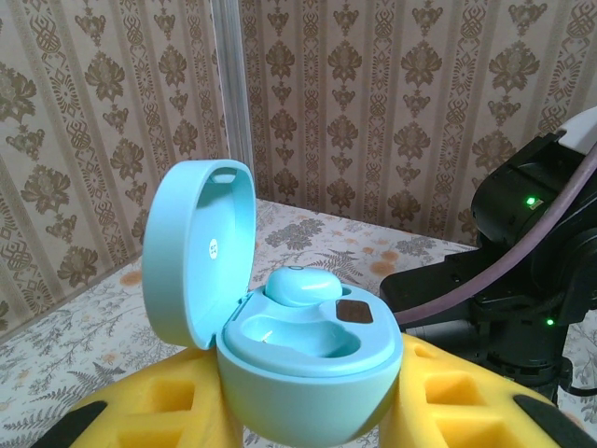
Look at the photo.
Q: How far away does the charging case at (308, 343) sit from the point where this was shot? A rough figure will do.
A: 8 centimeters
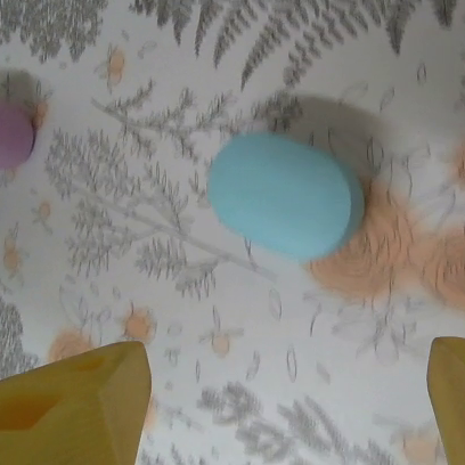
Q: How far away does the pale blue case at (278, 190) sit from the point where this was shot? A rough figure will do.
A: 16 centimeters
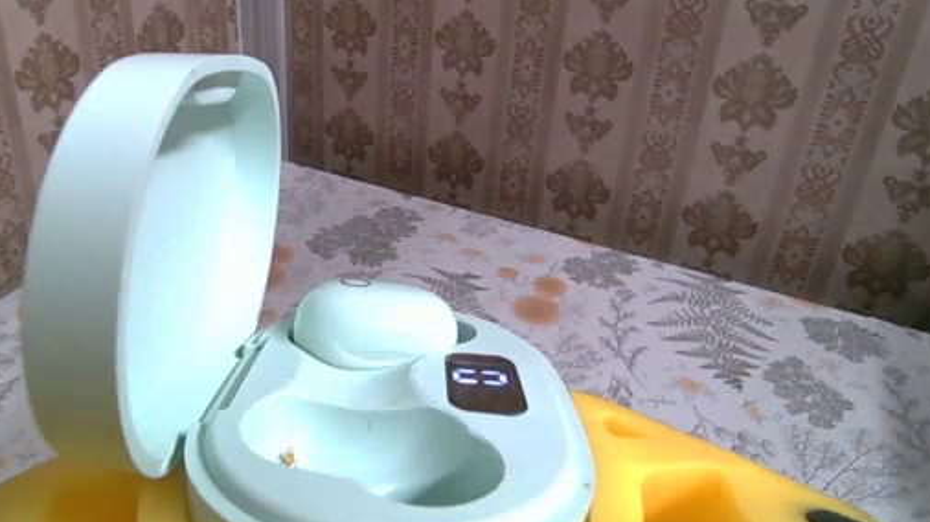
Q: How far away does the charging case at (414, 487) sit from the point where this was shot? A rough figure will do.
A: 7 centimeters
